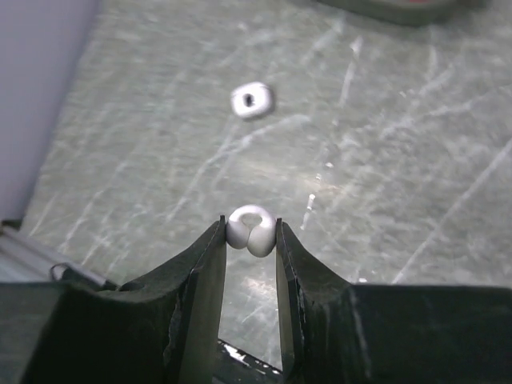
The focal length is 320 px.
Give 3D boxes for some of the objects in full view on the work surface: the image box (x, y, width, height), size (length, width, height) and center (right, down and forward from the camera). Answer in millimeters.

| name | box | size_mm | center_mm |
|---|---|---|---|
| white cube | [231, 82, 43, 37] | [55, 45, 25] | [-3, -122, 433] |

